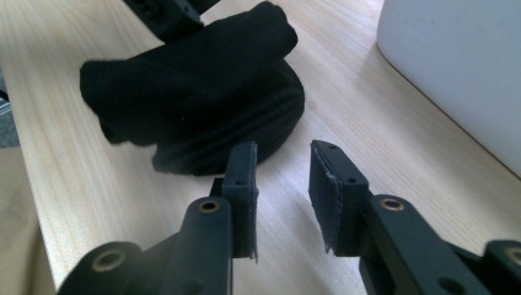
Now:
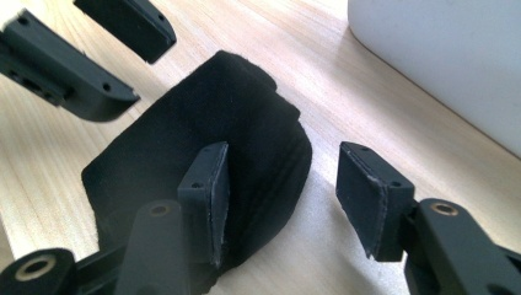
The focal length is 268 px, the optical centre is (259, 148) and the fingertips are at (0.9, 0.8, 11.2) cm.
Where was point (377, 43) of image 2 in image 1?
[403, 61]
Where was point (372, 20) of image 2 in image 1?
[401, 39]
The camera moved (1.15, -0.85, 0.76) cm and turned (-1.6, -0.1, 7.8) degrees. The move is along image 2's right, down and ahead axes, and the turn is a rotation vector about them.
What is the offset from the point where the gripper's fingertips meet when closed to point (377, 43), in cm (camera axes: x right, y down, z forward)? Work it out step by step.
Same point in image 1: (403, 61)
Lens distortion: small
Without the rotation = (403, 61) rotated by (1.6, 0.1, -7.8) degrees = (391, 34)
Parallax in x = 391 − 377 = 14 px
Pixels from centre = 391 − 259 = 132 px
Depth = (focal length × move right − pixels from centre × move ahead) / parallax = (268 × 1.15 − 132 × 0.76) / 14 = (308.2 − 100.32) / 14 = 207.88 / 14 = 14.8 cm
Right of the camera ≈ 6.7 cm
Down from the camera ≈ -5.9 cm
Offset = (right, down, depth) − fingertips = (6.7, -5.9, 14.8) − (0.9, 0.8, 11.2) = (5.8, -6.7, 3.6) cm
Is that point where the fingertips would close? no
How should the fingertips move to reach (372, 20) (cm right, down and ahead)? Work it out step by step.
Same point in image 1: (401, 39)
Lens distortion: small
Without the rotation = (401, 39) rotated by (1.6, 0.1, -7.8) degrees = (387, 11)
Parallax in x = 387 − 372 = 15 px
Pixels from centre = 387 − 259 = 128 px
Depth = (focal length × move right − pixels from centre × move ahead) / parallax = (268 × 1.15 − 128 × 0.76) / 15 = (308.2 − 97.28) / 15 = 210.92 / 15 = 14.1 cm
Right of the camera = (x − centre x) × depth / focal length = (372 − 259) × 14.1 / 268 = 5.9 cm
Down from the camera = (y − centre y) × depth / focal length = (20 − 148) × 14.1 / 268 = -6.7 cm
Offset = (right, down, depth) − fingertips = (5.9, -6.7, 14.1) − (0.9, 0.8, 11.2) = (5.0, -7.5, 2.9) cm
Is that point where the fingertips would close? no
